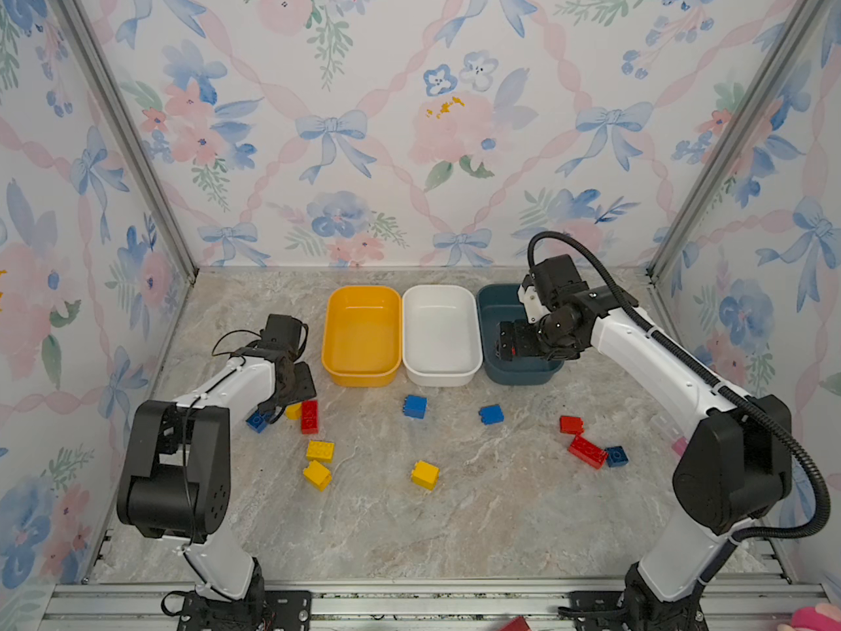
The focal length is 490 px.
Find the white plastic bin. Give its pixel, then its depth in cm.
(441, 345), 107.7 cm
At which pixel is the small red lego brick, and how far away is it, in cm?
(567, 425), 96.3 cm
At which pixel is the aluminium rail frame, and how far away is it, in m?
(439, 628), 0.752 m
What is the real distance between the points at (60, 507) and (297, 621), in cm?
42.5
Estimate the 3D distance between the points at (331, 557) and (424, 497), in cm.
18.7
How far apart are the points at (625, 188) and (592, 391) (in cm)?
45.9
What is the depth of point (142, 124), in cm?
96.3
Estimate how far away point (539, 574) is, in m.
0.80
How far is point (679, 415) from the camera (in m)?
0.53
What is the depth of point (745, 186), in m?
0.96
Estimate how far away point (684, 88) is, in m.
0.92
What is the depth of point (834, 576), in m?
0.76
